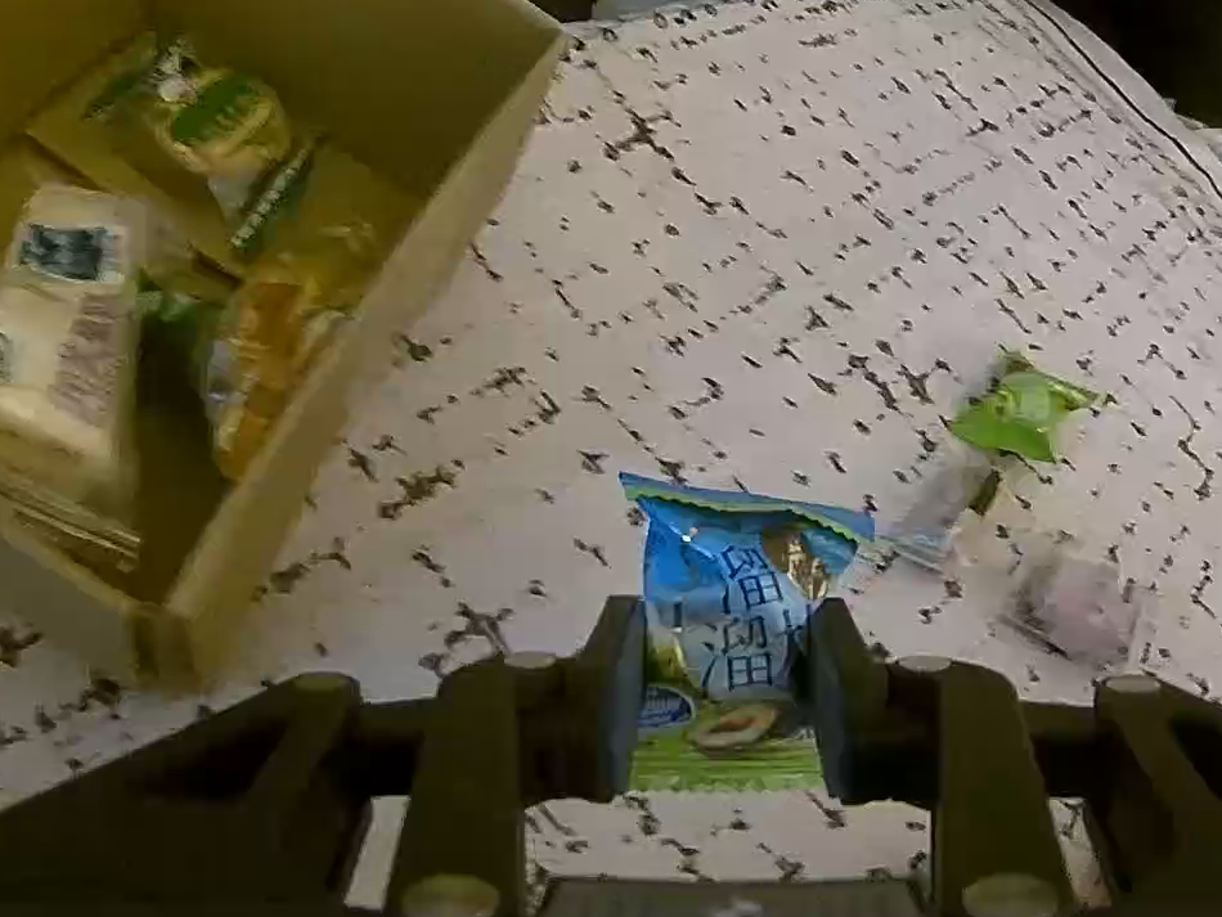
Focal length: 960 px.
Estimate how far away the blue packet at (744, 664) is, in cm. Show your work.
Real size ≈ 4.5 cm
Endpoints: (743, 787), (747, 494)
Size in the image = √((747 - 743)² + (787 - 494)²) = 293 px
Distance = focal length · real size / size in the image = 960 · 4.5 / 293 = 14.7 cm
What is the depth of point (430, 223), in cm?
20.3
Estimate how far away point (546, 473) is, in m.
0.28
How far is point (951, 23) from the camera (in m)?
0.54
